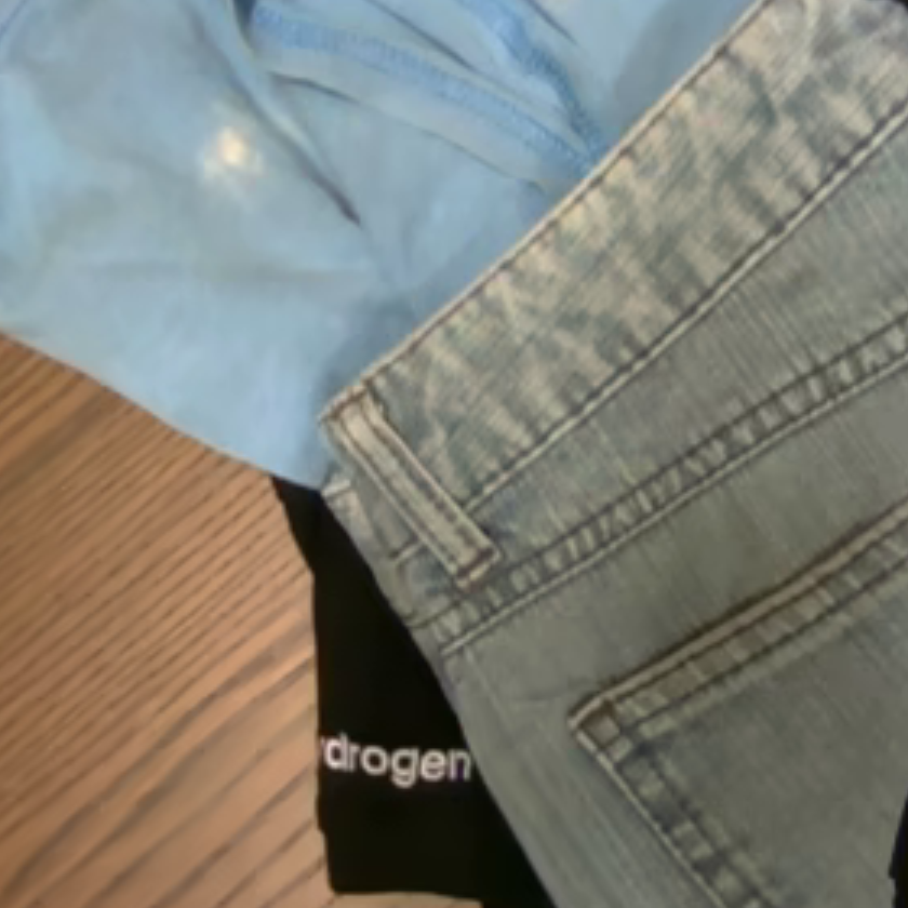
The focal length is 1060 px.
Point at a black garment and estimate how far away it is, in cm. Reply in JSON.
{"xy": [416, 828], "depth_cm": 25.8}
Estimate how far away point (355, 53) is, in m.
0.26
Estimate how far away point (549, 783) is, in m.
0.24
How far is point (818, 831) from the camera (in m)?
0.23
